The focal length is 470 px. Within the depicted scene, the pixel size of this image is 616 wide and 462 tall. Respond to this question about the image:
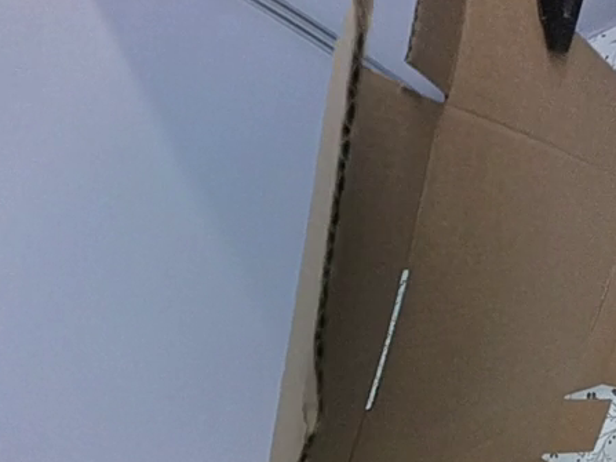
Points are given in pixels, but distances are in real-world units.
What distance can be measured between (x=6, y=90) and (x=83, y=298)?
12.85 inches

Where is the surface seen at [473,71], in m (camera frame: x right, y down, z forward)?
(0.058, -0.056, 0.152)

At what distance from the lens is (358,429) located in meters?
0.16

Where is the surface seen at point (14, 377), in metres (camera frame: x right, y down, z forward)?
(-0.379, 0.187, 0.505)

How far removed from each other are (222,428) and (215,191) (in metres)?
0.36

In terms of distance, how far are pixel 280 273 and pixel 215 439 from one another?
276 mm

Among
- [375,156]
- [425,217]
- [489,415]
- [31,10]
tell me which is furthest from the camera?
[31,10]

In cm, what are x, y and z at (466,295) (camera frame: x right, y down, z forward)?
(6.4, 2.5, 18.0)

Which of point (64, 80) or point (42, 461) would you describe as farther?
point (64, 80)

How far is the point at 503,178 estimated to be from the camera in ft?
0.58

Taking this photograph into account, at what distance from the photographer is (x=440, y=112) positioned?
14.6 centimetres

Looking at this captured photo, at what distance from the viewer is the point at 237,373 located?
2.199ft

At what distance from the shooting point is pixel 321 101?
0.86m

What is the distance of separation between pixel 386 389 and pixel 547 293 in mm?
121

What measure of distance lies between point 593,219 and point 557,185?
0.06 m

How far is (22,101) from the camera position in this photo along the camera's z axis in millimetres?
573

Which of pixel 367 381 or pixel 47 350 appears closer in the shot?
pixel 367 381

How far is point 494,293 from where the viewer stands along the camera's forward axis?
0.19m

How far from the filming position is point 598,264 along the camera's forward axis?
0.27 m

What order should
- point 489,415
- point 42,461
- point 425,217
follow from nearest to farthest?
point 425,217, point 489,415, point 42,461

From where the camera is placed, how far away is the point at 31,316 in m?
0.53

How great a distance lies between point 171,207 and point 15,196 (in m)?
0.23

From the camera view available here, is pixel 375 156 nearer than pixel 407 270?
Yes
